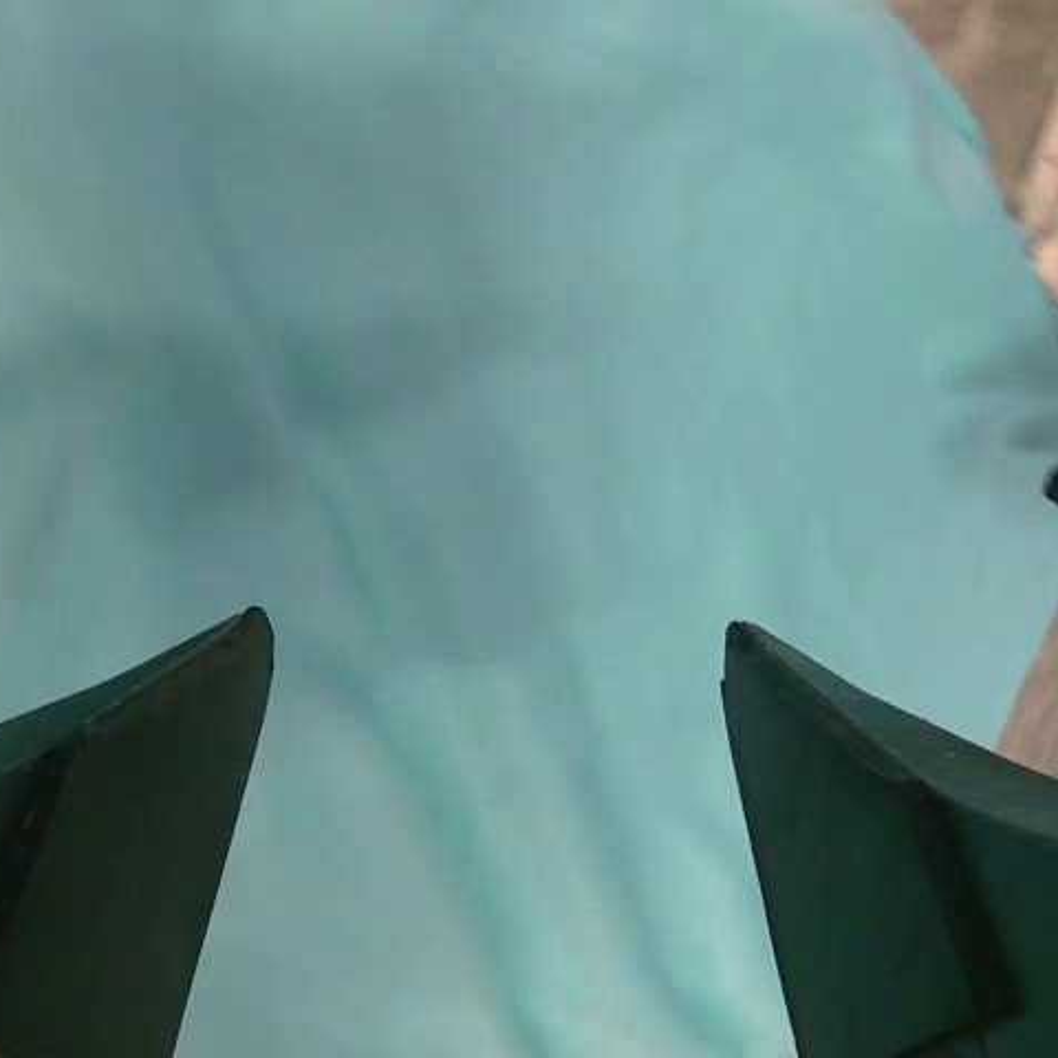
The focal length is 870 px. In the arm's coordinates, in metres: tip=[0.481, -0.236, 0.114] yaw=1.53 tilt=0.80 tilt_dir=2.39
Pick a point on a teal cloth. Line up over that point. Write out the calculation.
Teal cloth: at (523, 342)
Spot straight below the gripper: (308, 512)
Error right in the image ≈ 0.064 m
Error up in the image ≈ 0.041 m
Image right, in the arm's axes = (cos(yaw), sin(yaw)) = (cos(1.53), sin(1.53)) = (0.041, 0.999)
Image up, in the arm's axes = (-sin(yaw), cos(yaw)) = (-0.999, 0.041)
Move = error right × image right + error up × image up = 0.064 × (0.041, 0.999) + 0.041 × (-0.999, 0.041) = (-0.038, 0.066) m
Goal = tip + move = (0.481, -0.236) + (-0.038, 0.066) = (0.443, -0.170) m
Length of the move = √((-0.038)² + 0.066²) = 0.076 m
Lined up already (within 0.02 m)? 0.076 ≥ 0.02, so no
